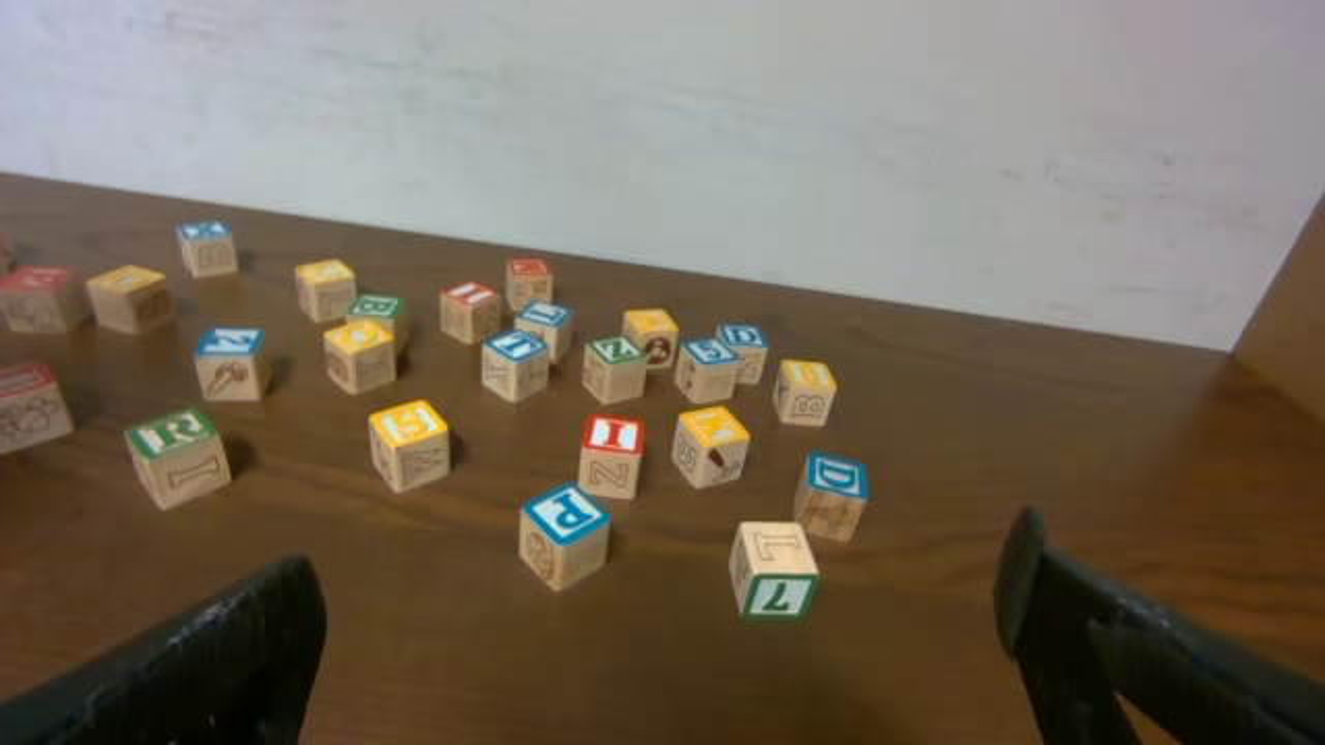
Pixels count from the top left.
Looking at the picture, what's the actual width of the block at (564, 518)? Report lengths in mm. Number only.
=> 43
